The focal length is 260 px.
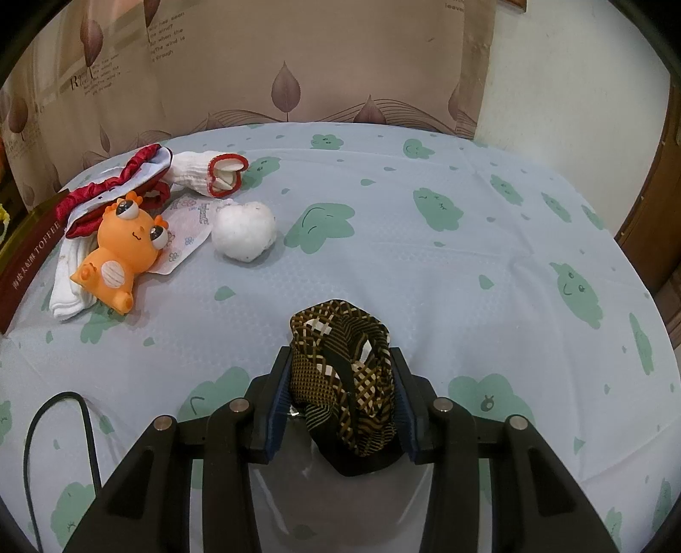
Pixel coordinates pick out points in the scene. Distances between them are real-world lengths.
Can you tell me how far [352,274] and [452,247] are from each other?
0.266ft

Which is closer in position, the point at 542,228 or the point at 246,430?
the point at 246,430

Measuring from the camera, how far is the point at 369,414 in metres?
0.08

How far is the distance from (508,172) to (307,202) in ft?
0.98

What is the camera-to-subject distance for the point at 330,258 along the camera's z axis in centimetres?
17.0

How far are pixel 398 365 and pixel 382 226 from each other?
12.1cm

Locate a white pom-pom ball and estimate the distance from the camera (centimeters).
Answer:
(244, 230), 15.0 centimeters

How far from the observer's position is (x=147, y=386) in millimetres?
105

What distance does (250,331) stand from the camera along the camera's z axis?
133 millimetres

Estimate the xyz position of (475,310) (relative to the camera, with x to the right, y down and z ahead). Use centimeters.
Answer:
(8.1, 1.9, 14.3)

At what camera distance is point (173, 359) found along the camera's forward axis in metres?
0.12

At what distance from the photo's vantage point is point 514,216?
22.0 centimetres

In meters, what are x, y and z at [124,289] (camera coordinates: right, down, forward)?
(-0.134, 0.006, 0.123)

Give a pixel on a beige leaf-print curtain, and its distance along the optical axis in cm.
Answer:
[298,63], 31.3 cm

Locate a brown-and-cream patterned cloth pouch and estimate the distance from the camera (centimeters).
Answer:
[345,375], 9.3 centimeters

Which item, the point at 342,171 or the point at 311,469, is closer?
the point at 311,469

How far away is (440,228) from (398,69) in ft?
0.95

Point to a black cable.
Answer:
(90, 433)

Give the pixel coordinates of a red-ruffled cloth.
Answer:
(114, 187)

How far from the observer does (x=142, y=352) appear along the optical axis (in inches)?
4.65

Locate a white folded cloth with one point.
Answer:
[67,289]

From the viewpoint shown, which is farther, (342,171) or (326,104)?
(326,104)

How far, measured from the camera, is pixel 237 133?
371 mm
